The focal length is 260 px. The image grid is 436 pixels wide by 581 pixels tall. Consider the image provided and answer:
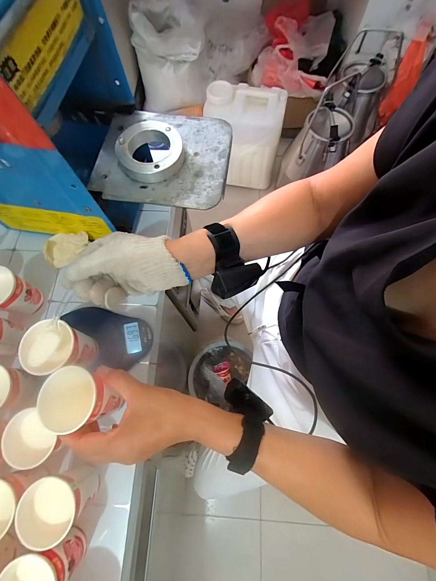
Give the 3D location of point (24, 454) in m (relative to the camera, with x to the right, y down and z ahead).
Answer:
(-0.243, 0.206, 0.323)

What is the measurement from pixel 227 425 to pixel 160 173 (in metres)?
0.349

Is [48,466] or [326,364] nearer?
[326,364]

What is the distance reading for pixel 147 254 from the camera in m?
0.302

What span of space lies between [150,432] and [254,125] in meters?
1.234

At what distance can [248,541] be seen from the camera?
1.044 meters

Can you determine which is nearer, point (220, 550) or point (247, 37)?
point (220, 550)

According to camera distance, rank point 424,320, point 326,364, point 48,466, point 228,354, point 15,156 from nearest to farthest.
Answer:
point 424,320 → point 326,364 → point 15,156 → point 48,466 → point 228,354

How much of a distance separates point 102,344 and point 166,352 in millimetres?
585

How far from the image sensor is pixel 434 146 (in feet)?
0.613

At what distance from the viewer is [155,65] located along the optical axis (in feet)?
4.757

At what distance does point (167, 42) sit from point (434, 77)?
5.469 ft

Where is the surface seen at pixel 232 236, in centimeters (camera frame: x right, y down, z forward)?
(1.9, -7.0, 33.0)

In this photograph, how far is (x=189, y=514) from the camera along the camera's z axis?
3.363 ft

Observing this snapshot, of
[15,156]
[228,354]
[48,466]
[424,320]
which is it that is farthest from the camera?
[228,354]

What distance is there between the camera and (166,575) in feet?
3.101

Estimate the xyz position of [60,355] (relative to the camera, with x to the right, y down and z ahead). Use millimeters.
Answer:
(-202, 84, 329)

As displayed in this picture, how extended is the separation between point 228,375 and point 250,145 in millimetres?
1009

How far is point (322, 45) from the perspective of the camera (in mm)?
1236

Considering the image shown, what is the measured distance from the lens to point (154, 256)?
30.2 cm

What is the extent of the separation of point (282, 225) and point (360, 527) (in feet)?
1.160

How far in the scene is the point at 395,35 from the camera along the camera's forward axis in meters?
1.069

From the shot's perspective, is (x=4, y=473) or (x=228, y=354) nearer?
(x=4, y=473)
